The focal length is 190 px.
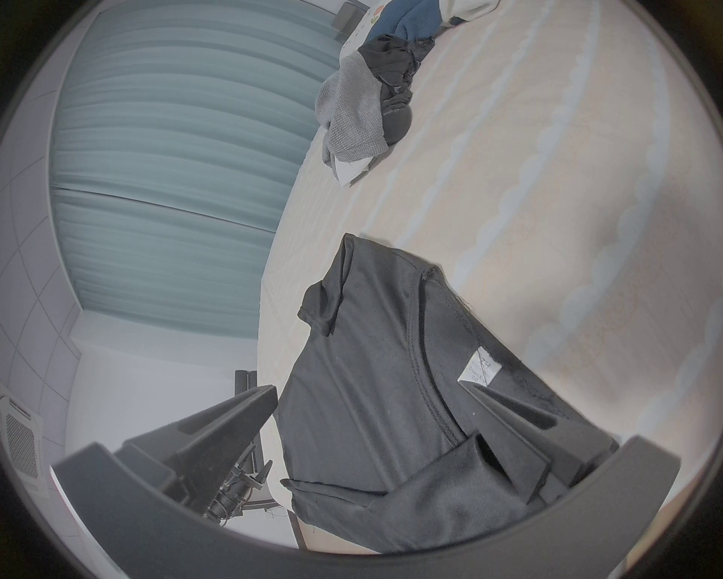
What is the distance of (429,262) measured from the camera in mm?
168

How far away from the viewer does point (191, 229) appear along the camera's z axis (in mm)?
1226

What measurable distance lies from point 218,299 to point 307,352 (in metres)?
2.011

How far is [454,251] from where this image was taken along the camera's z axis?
148 millimetres

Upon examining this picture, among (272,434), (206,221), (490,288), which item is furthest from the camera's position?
(206,221)

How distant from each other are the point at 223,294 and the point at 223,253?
0.525m

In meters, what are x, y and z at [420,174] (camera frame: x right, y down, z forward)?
(0.065, -0.126, 0.192)

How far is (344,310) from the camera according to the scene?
26.8 centimetres

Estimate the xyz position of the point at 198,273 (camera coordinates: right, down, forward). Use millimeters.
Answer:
(-1534, -152, 1503)

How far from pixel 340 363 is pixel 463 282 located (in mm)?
187

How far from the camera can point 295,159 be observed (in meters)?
1.182

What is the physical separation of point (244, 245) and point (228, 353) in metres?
1.337

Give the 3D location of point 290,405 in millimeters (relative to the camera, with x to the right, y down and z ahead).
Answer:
(-165, 269, 399)

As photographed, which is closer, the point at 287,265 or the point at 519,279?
the point at 519,279

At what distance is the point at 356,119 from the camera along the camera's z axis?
21.3 cm

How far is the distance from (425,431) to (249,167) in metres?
1.606

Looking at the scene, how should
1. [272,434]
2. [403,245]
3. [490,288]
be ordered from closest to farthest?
[490,288] → [403,245] → [272,434]

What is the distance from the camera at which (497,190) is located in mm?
119

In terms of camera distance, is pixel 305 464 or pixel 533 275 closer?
pixel 533 275

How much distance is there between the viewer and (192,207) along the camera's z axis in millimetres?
1122

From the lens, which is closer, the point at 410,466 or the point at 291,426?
the point at 410,466

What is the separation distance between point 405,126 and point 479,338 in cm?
27.8

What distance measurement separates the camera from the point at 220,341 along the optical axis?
6.500 feet
